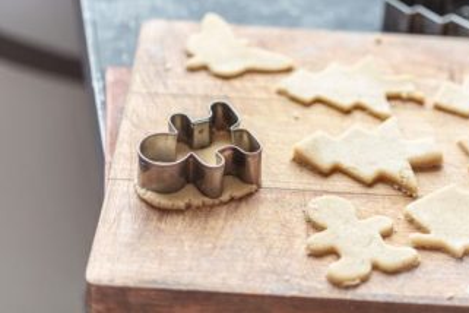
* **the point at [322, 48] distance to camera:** 99.8 cm
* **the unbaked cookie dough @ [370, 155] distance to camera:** 90.3 cm
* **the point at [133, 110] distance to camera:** 92.7 cm
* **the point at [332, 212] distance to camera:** 86.4 cm
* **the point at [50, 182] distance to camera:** 134.8 cm
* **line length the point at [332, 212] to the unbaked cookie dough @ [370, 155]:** 5.3 cm
